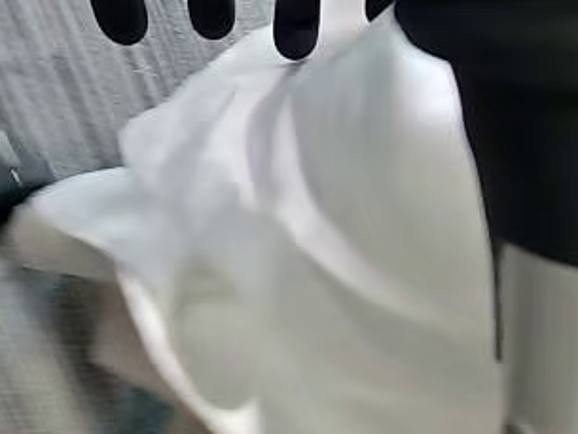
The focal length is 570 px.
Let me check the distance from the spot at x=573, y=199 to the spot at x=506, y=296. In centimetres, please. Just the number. 2.0
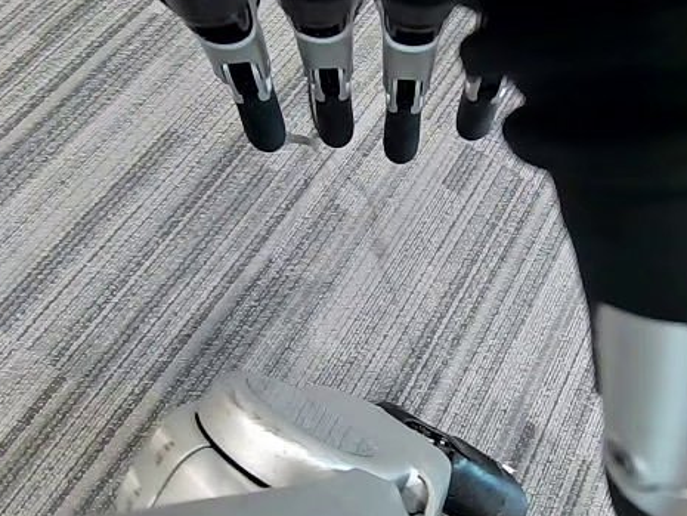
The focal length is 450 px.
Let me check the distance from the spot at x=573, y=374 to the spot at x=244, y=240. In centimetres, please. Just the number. 41.2
